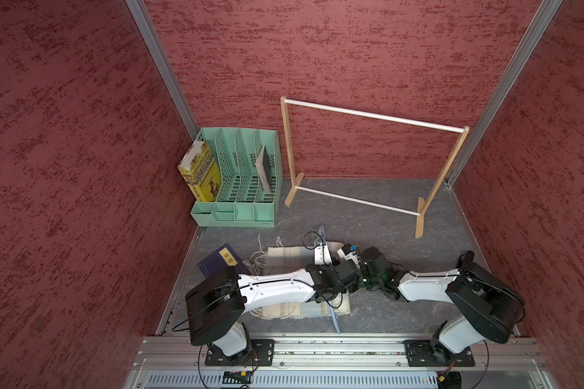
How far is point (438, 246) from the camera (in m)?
1.005
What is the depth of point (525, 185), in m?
0.815
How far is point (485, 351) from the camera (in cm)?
71.0
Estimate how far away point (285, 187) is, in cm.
119.8
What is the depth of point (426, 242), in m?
1.012
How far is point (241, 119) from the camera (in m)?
1.021
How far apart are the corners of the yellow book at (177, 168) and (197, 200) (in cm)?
15.7
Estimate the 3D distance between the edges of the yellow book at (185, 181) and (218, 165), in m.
0.170
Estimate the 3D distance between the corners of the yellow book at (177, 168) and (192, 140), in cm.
14.5
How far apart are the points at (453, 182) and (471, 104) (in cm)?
40.9
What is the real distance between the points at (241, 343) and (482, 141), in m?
1.154
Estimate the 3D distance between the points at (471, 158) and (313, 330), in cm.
98.8
